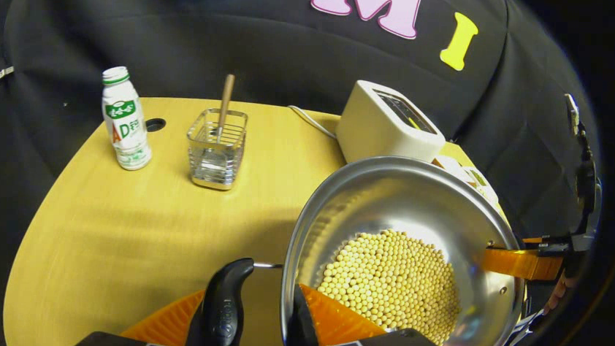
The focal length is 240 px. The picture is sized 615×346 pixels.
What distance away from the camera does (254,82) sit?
62.1 centimetres

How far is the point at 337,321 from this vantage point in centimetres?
9.0

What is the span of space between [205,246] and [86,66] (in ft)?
2.19

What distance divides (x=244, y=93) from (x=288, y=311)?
2.184 ft

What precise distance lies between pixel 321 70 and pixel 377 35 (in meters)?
0.23

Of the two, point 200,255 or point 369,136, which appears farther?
point 369,136

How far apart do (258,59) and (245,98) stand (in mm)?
143

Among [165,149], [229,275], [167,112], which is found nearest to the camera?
[229,275]

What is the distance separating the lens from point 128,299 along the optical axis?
174mm

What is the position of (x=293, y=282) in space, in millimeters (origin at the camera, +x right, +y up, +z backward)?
(-5, -67, -115)

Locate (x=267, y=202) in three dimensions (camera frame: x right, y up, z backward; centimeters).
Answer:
(-6.3, -5.4, -36.8)

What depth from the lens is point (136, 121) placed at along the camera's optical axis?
0.28 metres

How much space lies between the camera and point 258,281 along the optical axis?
0.851 ft

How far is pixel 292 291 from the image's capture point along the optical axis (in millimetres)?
111

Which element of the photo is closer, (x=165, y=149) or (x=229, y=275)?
(x=229, y=275)

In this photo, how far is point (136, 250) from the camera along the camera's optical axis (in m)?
0.23

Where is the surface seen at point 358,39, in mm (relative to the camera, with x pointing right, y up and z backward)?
(179, 448, -584)

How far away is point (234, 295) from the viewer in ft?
0.34

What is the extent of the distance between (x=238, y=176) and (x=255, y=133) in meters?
0.15

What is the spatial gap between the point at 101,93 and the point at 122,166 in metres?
0.40

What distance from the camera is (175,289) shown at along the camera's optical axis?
0.698 ft

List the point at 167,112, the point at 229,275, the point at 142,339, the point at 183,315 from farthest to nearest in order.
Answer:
the point at 167,112 → the point at 229,275 → the point at 183,315 → the point at 142,339

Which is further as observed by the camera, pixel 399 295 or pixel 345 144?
pixel 345 144
